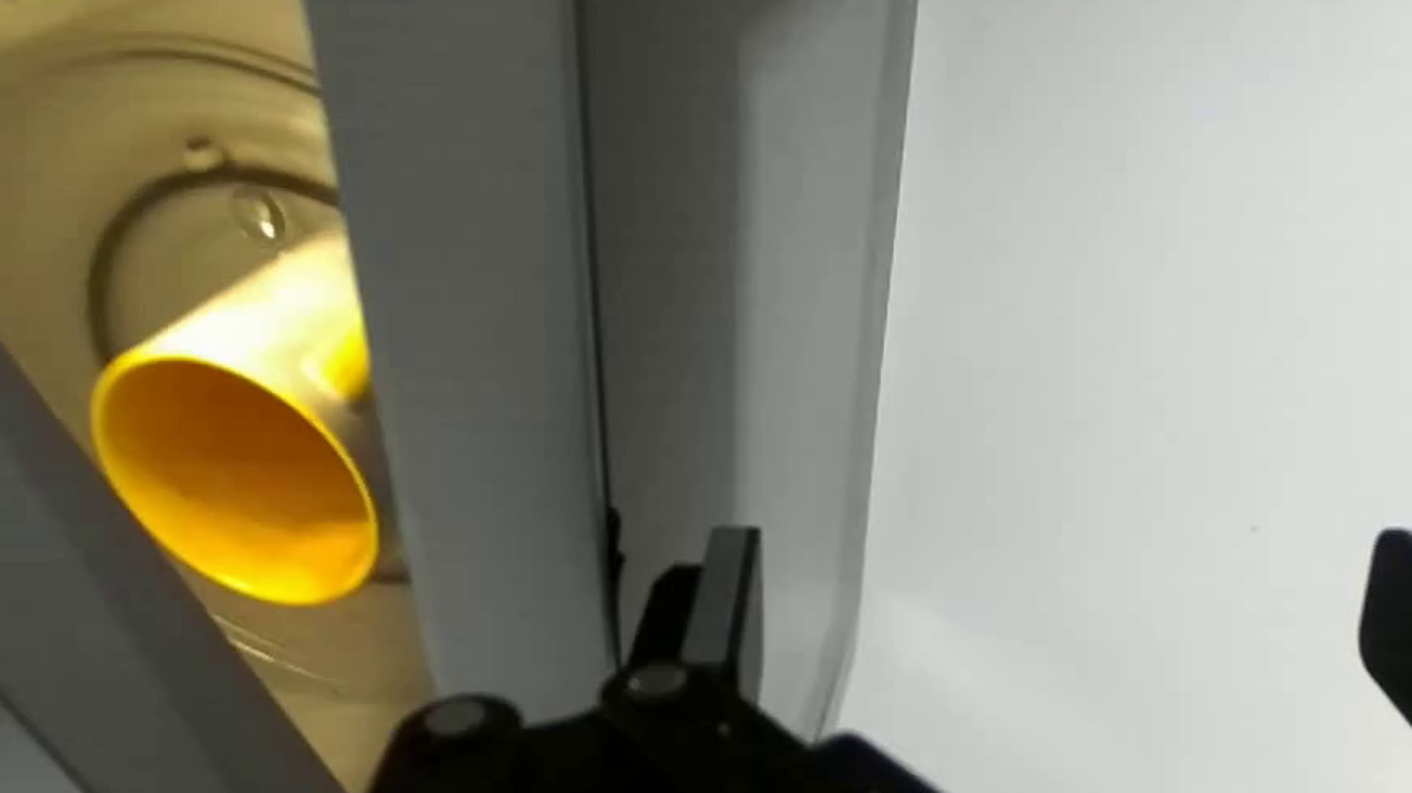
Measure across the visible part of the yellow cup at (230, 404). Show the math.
Actual span ≈ 8.7 cm
Endpoints: (214, 295), (260, 599)
Span in the image = √((260 - 214)² + (599 - 295)²) = 307 px
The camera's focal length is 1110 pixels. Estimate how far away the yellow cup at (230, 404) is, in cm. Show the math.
Distance from the camera = focal length × actual span / span in the image = 1110 × 8.7 / 307 = 31.5 cm
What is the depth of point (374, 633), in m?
0.470
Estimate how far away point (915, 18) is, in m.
0.337
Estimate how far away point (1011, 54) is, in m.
0.338
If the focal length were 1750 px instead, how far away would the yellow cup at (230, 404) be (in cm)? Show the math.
Distance from the camera = focal length × actual span / span in the image = 1750 × 8.7 / 307 = 49.6 cm
